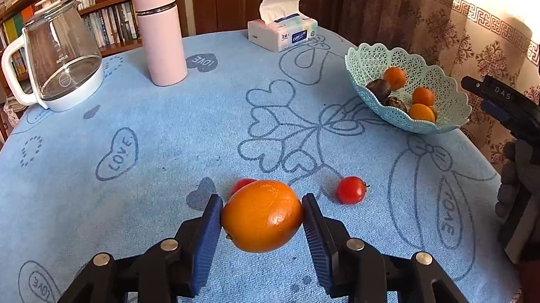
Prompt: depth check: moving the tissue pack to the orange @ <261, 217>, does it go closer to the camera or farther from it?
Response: closer

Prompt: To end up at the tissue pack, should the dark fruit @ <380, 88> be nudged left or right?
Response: left

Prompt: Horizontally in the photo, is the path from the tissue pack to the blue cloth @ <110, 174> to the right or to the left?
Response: left

